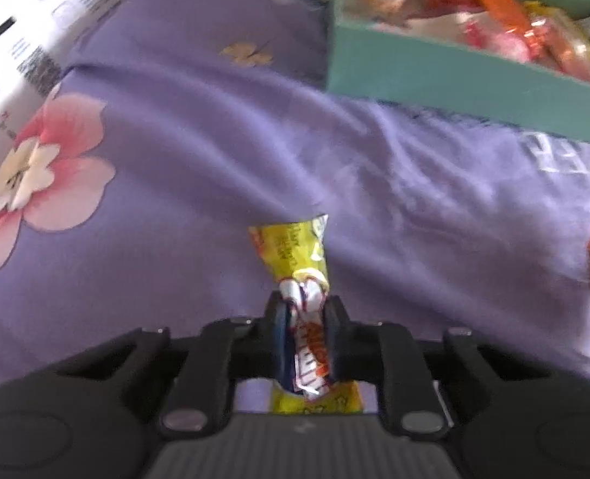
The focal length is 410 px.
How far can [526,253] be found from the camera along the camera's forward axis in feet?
0.701

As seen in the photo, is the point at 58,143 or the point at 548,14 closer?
the point at 58,143

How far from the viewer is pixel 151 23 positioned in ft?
0.981

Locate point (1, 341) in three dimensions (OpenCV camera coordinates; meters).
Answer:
(-0.149, 0.055, 0.161)

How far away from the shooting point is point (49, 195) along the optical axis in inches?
8.36

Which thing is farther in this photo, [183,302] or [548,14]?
[548,14]

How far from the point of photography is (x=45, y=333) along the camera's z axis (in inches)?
6.67

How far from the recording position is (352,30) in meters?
0.220

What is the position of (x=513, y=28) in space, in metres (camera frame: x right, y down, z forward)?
(0.207, -0.195, 0.302)

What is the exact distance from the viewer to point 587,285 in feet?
0.676

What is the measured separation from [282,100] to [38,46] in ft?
0.879

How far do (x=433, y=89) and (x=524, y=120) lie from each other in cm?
8.2

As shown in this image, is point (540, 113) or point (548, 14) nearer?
point (540, 113)

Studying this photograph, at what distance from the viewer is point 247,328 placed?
0.100 m

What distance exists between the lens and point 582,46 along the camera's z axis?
315 millimetres

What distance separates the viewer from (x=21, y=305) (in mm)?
174

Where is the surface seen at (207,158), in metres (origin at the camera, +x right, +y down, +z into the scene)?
(-0.050, -0.046, 0.226)

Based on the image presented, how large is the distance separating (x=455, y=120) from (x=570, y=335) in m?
0.167

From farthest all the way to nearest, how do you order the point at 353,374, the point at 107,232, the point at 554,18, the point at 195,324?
the point at 554,18
the point at 107,232
the point at 195,324
the point at 353,374

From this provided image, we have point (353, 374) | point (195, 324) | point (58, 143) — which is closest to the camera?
point (353, 374)

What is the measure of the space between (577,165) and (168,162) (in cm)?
29.8

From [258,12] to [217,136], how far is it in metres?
0.155

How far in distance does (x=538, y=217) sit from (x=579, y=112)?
0.107 m
